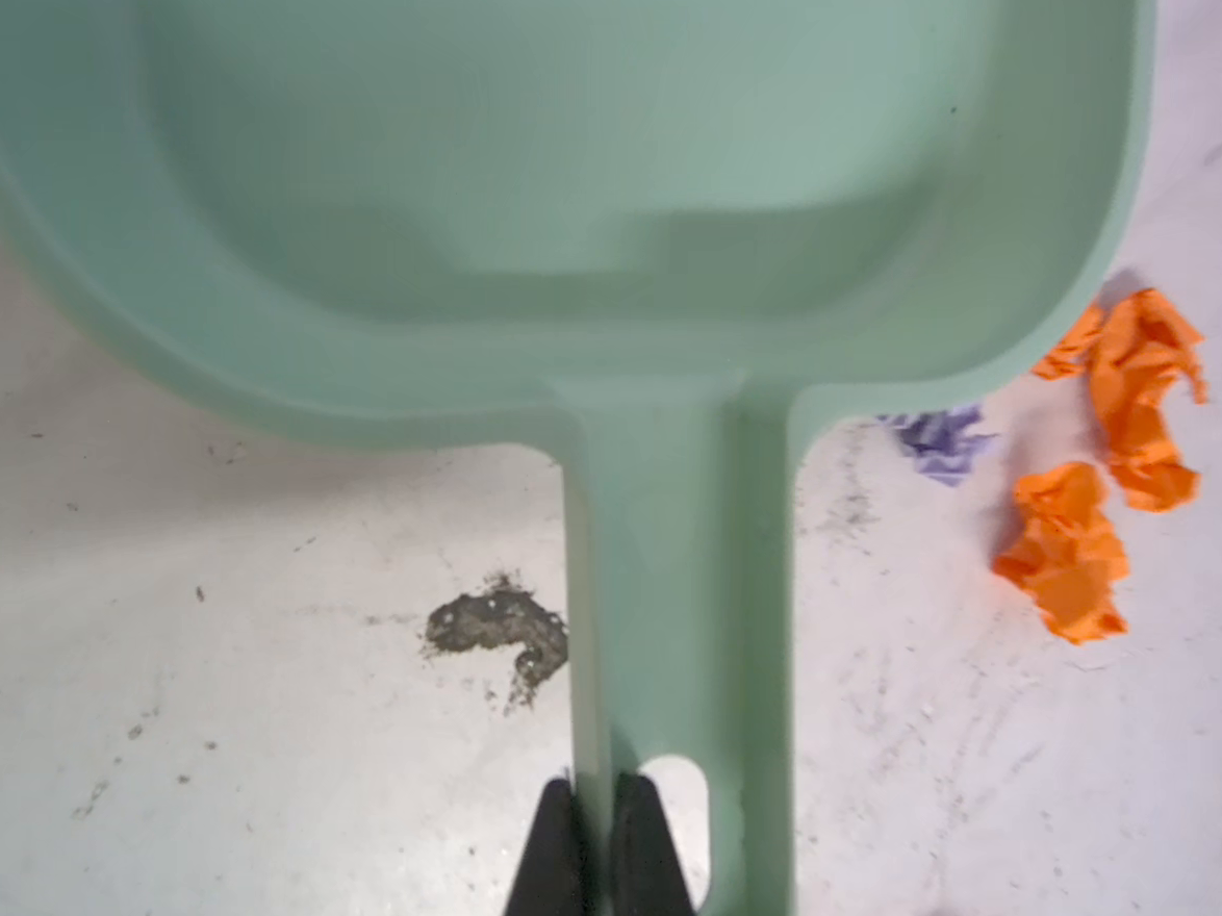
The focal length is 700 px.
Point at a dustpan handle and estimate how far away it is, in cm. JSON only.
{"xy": [679, 473], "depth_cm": 8.7}
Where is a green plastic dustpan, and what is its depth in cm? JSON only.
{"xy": [616, 138], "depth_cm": 11.4}
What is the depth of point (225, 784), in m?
0.14
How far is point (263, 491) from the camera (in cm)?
13.7
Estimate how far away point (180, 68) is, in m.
0.10
